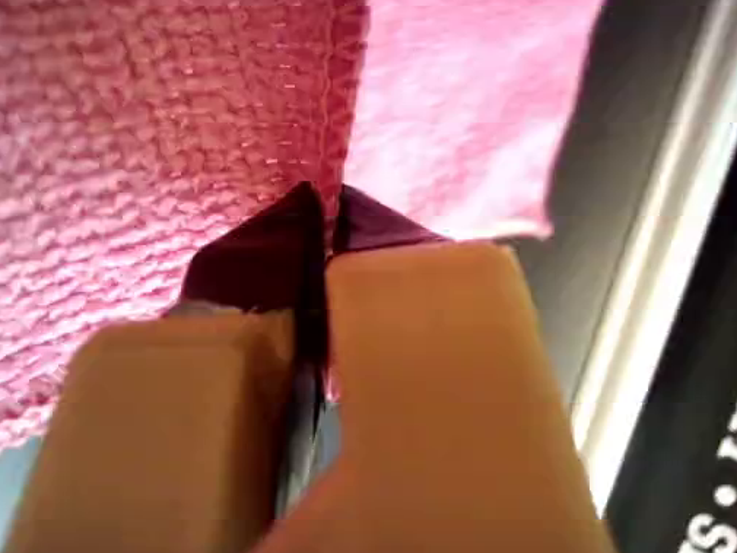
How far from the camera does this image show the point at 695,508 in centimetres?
44.0

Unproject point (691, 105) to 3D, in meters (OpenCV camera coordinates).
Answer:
(0.142, -0.075, 0.321)

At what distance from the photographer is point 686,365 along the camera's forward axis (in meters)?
0.431

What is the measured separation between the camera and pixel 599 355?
0.362 m

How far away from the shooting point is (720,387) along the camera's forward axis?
420 mm

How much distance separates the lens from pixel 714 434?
42.6 centimetres

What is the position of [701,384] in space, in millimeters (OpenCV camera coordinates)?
(196, 64, 427)

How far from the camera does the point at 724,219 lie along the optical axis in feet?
1.325

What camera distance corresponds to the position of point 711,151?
1.092 feet

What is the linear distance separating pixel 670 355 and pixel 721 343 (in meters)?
0.031

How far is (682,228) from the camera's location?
1.132ft

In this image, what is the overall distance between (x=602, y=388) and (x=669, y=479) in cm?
12.4

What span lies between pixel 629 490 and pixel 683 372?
9.0 centimetres

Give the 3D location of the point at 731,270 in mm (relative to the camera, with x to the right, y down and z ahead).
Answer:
(204, -3, 406)

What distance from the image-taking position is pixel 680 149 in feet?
1.076
